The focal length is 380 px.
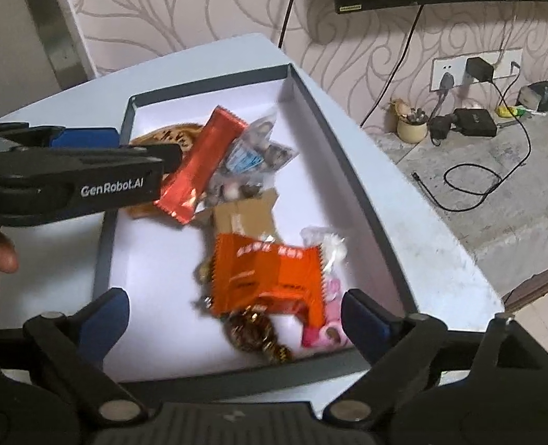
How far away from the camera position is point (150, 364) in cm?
22.8

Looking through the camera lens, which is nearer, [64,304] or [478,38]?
[64,304]

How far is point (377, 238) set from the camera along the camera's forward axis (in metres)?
0.238

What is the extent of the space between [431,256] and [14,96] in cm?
70.3

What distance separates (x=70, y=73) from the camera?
580 mm

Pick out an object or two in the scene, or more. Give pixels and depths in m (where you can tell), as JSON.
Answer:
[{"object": "orange packet", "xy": [263, 281], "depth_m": 0.214}, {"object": "shallow box", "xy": [330, 147], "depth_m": 0.310}, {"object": "red packet", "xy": [199, 161]}]

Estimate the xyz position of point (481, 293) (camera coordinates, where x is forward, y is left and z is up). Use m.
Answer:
(0.237, -0.143, -0.050)

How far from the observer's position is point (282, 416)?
56mm

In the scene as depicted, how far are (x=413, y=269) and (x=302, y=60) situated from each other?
0.619 metres

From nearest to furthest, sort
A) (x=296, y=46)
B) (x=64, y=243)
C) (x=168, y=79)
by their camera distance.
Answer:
1. (x=64, y=243)
2. (x=168, y=79)
3. (x=296, y=46)

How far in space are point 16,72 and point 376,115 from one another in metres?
0.797

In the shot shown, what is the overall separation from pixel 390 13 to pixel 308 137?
0.562 meters

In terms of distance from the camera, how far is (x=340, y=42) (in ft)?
2.448

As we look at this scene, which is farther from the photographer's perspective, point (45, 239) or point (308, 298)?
point (45, 239)

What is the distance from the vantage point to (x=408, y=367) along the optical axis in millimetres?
71

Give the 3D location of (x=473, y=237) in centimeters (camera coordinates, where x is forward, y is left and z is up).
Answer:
(73.3, -41.5, -3.5)

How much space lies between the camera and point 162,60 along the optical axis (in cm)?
54.7

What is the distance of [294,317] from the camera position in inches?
9.33
